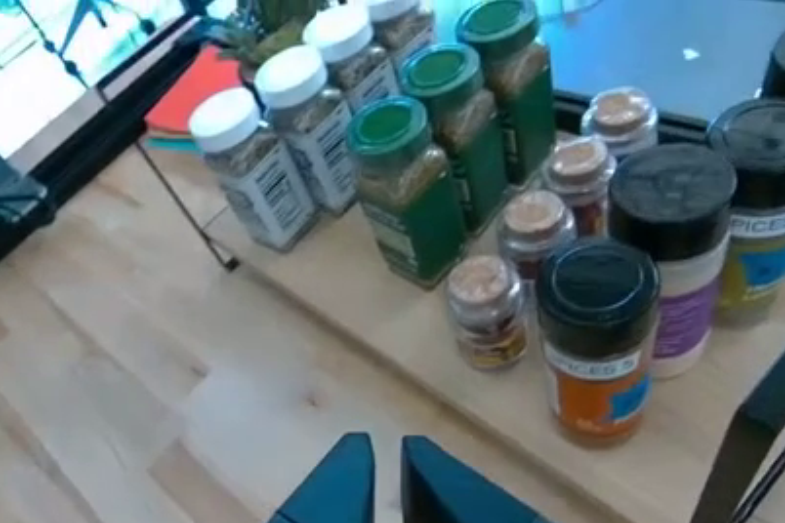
> Which way, right or left, should the view swing so the shot moves off the spice jar at (774,135) and onto the green-topped jar at (409,200)?
A: right
B: left
B
> If the hand sits mid-frame, which side of it, right or left, has more room to spare because of the spice jar at (774,135)?
A: left
B: right
A
